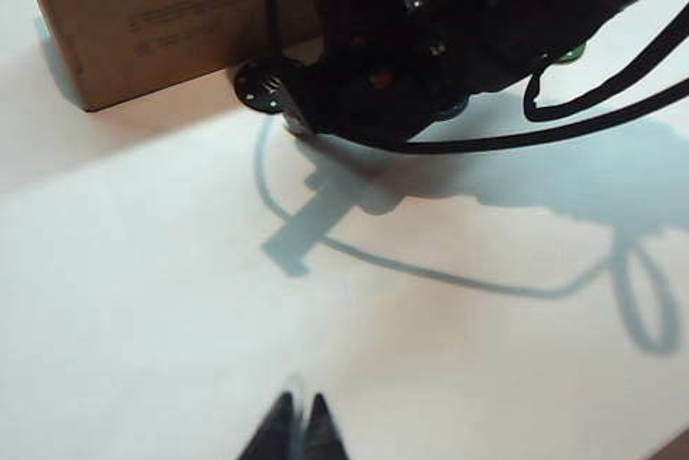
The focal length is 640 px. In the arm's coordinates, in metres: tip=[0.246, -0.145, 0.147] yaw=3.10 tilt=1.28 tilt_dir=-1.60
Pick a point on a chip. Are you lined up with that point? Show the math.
Chip: pixel (262, 83)
Going straight down, the gripper lands: below the picture
Offset right in the picture ≈ -0.044 m
Offset up in the picture ≈ 0.208 m
Picture right, in the arm's axes = (cos(yaw), sin(yaw)) = (cos(3.10), sin(3.10)) = (-0.999, 0.042)
Picture up, in the arm's axes = (-sin(yaw), cos(yaw)) = (-0.042, -0.999)
Move = offset right × picture right + offset up × picture up = -0.044 × (-0.999, 0.042) + 0.208 × (-0.042, -0.999) = (0.035, -0.210) m
Goal = tip + move = (0.246, -0.145) + (0.035, -0.210) = (0.281, -0.355) m
Length of the move = √(0.035² + (-0.210)²) = 0.213 m
Lined up (within 0.02 m)? 0.213 ≥ 0.02, so no
